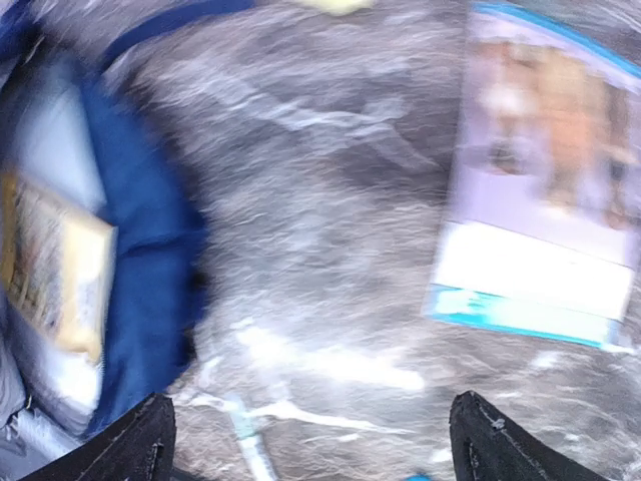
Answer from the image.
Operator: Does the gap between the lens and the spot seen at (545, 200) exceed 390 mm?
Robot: No
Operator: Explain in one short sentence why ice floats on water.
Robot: Ice floats because it is less dense than liquid water.
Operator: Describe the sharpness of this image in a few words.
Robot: Blurry, with soft edges
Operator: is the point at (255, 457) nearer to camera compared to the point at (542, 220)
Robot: No
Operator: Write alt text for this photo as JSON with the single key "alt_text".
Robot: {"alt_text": "Blurry wrist-camera view of a grey marbled surface with a dark blue fabric item on the left and a flat, pale purple and white item with a blue edge on the right."}
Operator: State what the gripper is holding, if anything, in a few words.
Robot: Nothing visible
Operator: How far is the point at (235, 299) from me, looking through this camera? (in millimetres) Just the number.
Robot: 246
